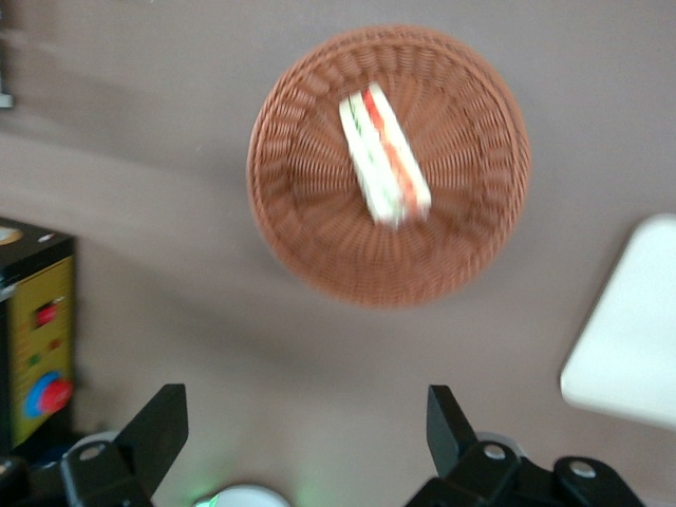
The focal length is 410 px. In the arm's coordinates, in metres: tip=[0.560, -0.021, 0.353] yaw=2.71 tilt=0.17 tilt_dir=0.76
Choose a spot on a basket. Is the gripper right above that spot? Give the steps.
Basket: at (306, 233)
Where the gripper would land: (347, 212)
Error right in the image: about -0.048 m
Error up in the image: about -0.025 m
Image right, in the arm's axes = (cos(yaw), sin(yaw)) = (cos(2.71), sin(2.71)) = (-0.908, 0.418)
Image up, in the arm's axes = (-sin(yaw), cos(yaw)) = (-0.418, -0.908)
Move = error right * image right + error up * image up = -0.048 * (-0.908, 0.418) + (-0.025) * (-0.418, -0.908) = (0.054, 0.003) m
Goal = tip + move = (0.560, -0.021) + (0.054, 0.003) = (0.614, -0.018) m
Distance to move = sqrt(0.054^2 + 0.003^2) = 0.054 m
Lined up (within 0.02 m)? 0.054 >= 0.02, so no
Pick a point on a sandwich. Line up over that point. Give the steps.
Sandwich: at (385, 155)
Where the gripper would land: (347, 212)
Error right in the image: about 0.039 m
Error up in the image: about 0.071 m
Image right, in the arm's axes = (cos(yaw), sin(yaw)) = (cos(2.71), sin(2.71)) = (-0.908, 0.418)
Image up, in the arm's axes = (-sin(yaw), cos(yaw)) = (-0.418, -0.908)
Move = error right * image right + error up * image up = 0.039 * (-0.908, 0.418) + 0.071 * (-0.418, -0.908) = (-0.065, -0.048) m
Goal = tip + move = (0.560, -0.021) + (-0.065, -0.048) = (0.495, -0.069) m
Distance to move = sqrt((-0.065)^2 + (-0.048)^2) = 0.081 m
Lined up before moving (within 0.02 m)? 0.081 >= 0.02, so no
